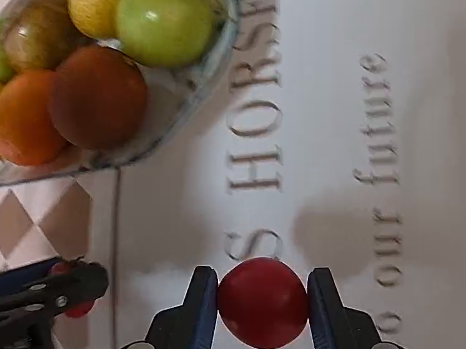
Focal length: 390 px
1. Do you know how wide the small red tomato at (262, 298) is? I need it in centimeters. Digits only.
2.9
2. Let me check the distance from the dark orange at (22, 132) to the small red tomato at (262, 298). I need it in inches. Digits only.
6.8
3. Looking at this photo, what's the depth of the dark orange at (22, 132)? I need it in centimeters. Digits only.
19.2
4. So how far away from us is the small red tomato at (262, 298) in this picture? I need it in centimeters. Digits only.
10.8
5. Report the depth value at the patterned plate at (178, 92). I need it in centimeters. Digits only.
20.2
